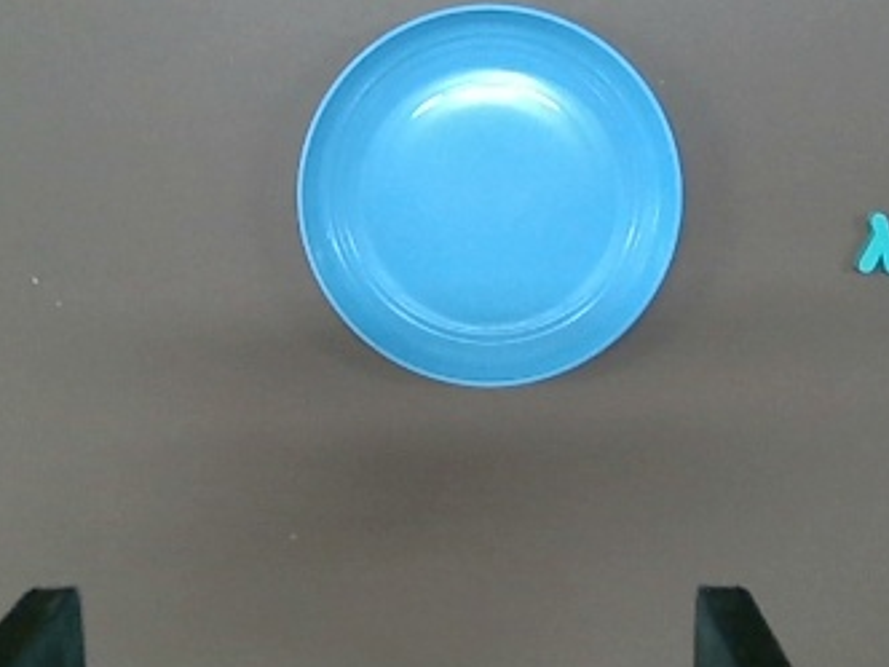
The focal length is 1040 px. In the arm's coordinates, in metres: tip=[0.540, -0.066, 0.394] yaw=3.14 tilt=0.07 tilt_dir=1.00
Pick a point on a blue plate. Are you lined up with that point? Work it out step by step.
Blue plate: at (491, 199)
Spot straight below the gripper: (468, 223)
Error right in the image ≈ 0.012 m
Error up in the image ≈ 0.012 m
Image right, in the arm's axes = (cos(yaw), sin(yaw)) = (cos(3.14), sin(3.14)) = (-1.000, 0.002)
Image up, in the arm's axes = (-sin(yaw), cos(yaw)) = (-0.002, -1.000)
Move = error right · image right + error up · image up = 0.012 · (-1.000, 0.002) + 0.012 · (-0.002, -1.000) = (-0.012, -0.012) m
Target = tip + move = (0.540, -0.066) + (-0.012, -0.012) = (0.528, -0.078) m
Length of the move = √((-0.012)² + (-0.012)²) = 0.017 m
Lined up (within 0.02 m)? 0.017 < 0.02, so yes
